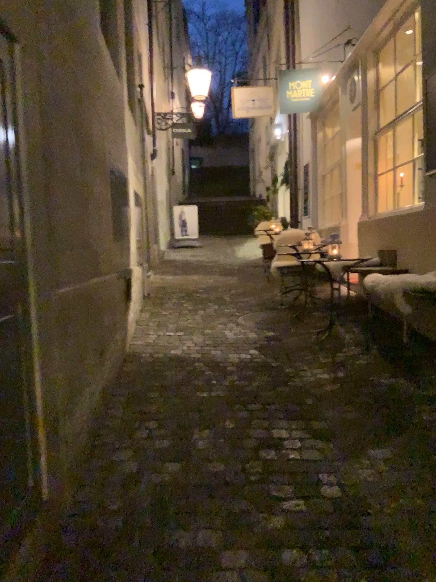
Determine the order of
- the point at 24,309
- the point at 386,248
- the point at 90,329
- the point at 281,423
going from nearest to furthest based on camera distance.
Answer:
the point at 24,309 < the point at 90,329 < the point at 281,423 < the point at 386,248

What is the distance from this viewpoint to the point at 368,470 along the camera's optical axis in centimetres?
224

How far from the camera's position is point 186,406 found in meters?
2.93

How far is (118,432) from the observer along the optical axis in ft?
8.45

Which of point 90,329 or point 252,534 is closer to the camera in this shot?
point 252,534

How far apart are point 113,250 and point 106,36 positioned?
5.12 feet

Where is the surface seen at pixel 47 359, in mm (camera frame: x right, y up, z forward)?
(-612, -269, 1759)

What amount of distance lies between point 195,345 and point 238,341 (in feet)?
1.34

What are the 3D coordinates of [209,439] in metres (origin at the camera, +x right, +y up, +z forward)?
(-0.04, -0.80, 2.54)

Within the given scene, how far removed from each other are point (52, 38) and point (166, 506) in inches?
77.8

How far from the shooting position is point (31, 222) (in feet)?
5.28

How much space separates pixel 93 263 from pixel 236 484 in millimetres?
1371

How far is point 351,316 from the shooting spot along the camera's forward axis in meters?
4.82

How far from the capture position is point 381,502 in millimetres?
2006

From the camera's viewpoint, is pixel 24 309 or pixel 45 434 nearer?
pixel 24 309

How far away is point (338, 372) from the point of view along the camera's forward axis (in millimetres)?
3482

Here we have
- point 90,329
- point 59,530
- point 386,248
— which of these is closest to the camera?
point 59,530

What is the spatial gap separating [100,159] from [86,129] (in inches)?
16.0

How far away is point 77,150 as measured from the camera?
7.89ft

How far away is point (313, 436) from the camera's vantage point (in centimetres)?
258

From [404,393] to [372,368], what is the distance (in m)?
0.48

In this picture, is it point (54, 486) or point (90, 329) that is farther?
point (90, 329)

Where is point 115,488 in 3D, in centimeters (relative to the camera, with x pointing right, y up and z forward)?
(-43, -87, 207)
